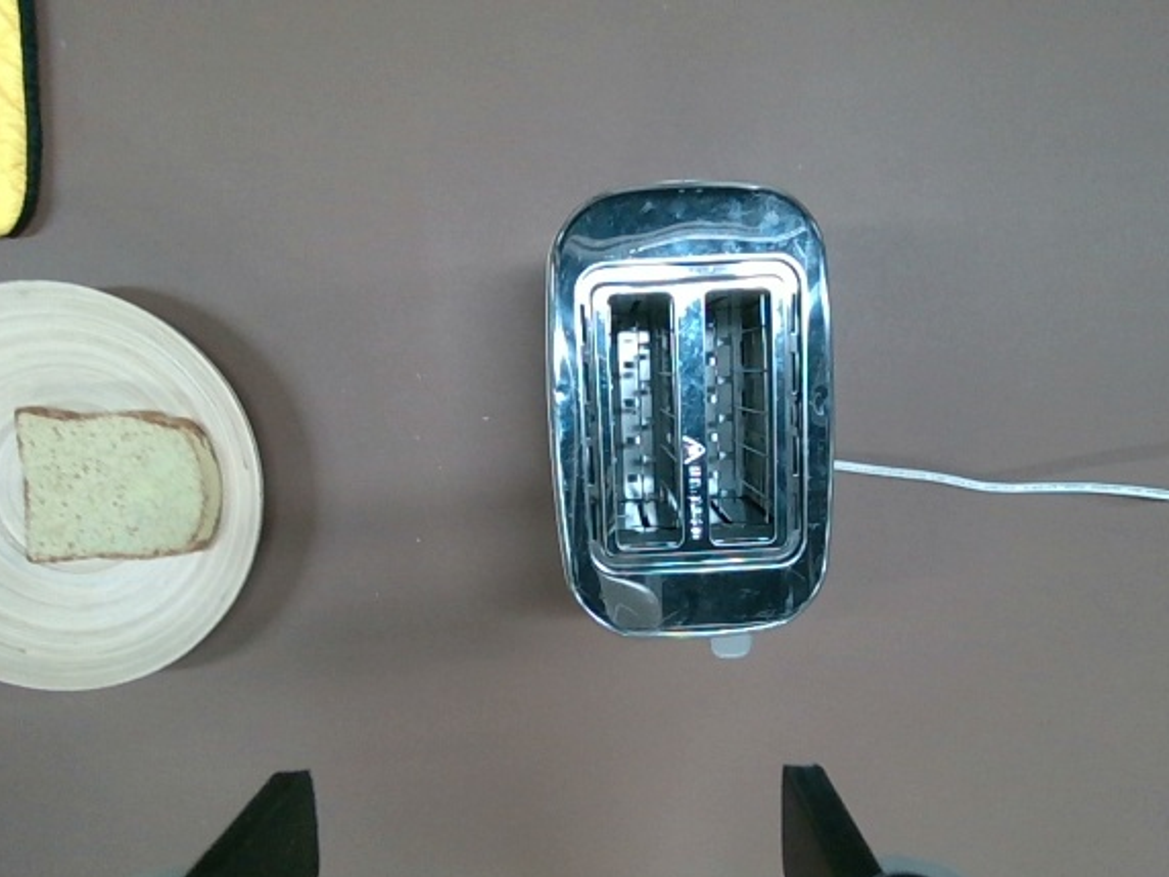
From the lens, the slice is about 600 mm away.
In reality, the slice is 108 mm wide.
